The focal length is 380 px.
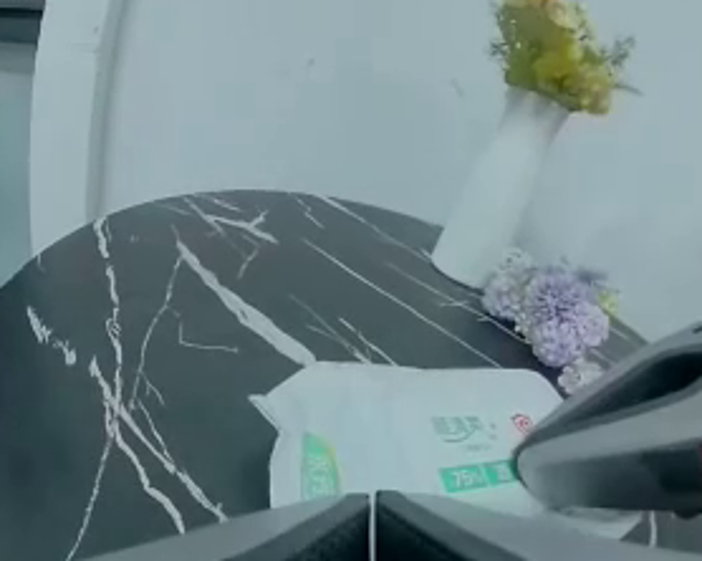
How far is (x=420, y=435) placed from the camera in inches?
5.69

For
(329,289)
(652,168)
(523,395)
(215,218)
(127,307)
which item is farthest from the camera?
(652,168)

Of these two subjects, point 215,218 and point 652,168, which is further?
point 652,168

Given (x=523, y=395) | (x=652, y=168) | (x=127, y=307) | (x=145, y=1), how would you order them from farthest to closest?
(x=652, y=168) → (x=145, y=1) → (x=127, y=307) → (x=523, y=395)

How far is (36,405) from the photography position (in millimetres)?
153

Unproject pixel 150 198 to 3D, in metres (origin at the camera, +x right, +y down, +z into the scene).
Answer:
(-0.349, -0.147, 0.627)

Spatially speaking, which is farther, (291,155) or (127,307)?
(291,155)

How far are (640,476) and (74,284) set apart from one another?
13.15 inches

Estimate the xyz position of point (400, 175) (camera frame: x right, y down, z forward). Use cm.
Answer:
(8.6, -18.7, 66.6)

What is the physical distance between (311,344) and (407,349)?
0.265ft

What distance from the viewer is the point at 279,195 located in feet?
1.84

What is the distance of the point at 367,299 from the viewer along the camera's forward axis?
354 millimetres

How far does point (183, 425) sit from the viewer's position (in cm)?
17.5

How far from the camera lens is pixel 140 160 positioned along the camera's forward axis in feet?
1.96

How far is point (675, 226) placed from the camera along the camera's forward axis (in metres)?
0.55

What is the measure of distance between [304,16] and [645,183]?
68.3 cm

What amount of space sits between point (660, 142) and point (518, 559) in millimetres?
851

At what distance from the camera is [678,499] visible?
87 mm

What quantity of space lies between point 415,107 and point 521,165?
271mm

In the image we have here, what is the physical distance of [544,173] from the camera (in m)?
0.67

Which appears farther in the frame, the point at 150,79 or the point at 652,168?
the point at 652,168

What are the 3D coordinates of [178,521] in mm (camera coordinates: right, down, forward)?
(-72, 97, 131)

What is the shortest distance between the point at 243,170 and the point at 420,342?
0.46 metres
